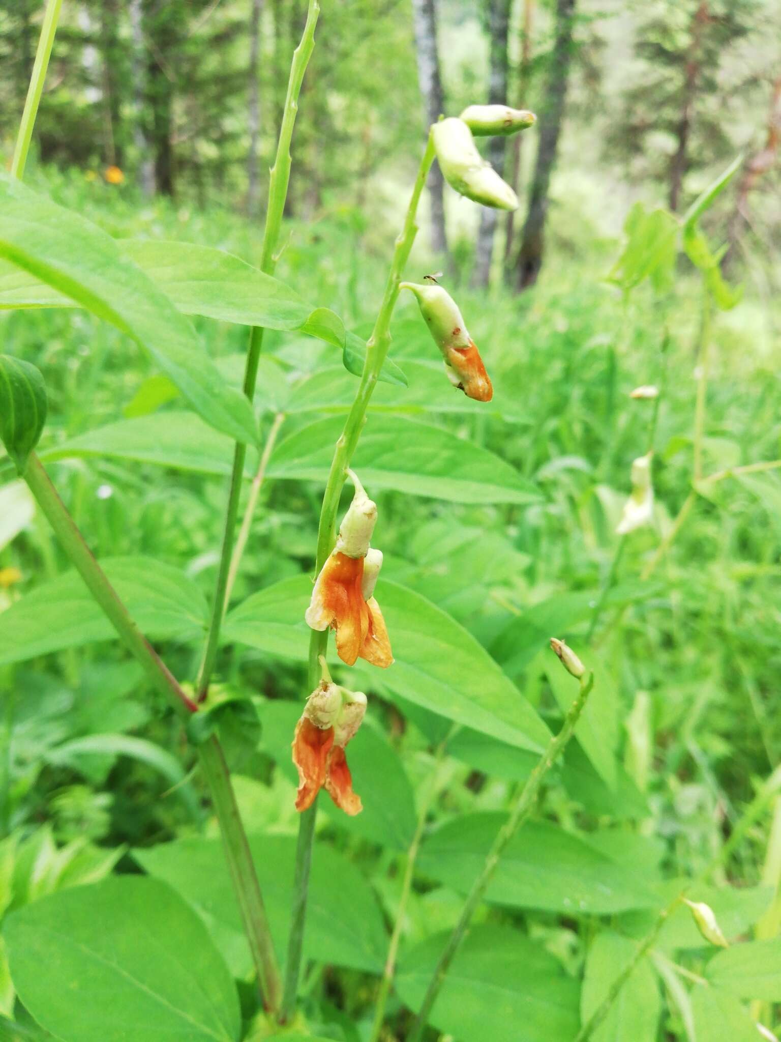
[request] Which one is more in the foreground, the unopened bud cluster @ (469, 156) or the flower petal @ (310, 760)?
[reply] The unopened bud cluster
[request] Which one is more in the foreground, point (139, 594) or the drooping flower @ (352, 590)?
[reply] The drooping flower @ (352, 590)
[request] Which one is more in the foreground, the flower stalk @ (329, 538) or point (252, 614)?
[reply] The flower stalk @ (329, 538)
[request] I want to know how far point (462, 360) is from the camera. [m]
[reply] 0.150 m
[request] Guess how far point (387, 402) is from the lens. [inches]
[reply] 8.9 in
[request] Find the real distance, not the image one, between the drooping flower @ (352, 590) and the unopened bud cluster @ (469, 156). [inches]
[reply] 2.8 in
